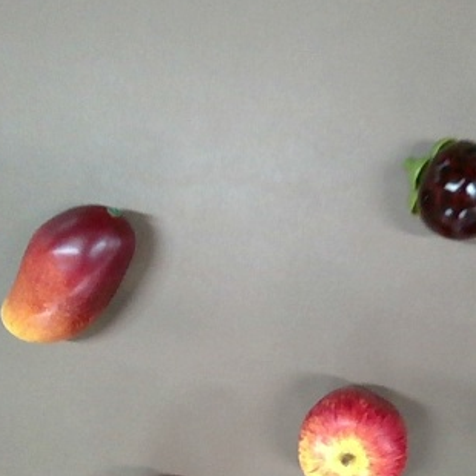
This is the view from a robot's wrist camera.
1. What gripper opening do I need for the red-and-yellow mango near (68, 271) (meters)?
0.065 m
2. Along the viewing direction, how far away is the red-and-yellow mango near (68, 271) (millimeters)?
402 mm
